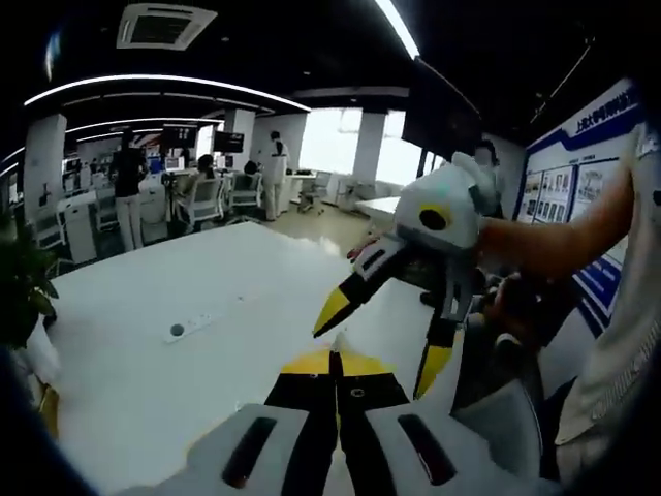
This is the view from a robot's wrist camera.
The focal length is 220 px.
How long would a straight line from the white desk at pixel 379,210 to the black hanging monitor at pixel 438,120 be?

153.9 centimetres

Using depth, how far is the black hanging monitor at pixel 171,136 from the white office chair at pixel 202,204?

133.5 centimetres

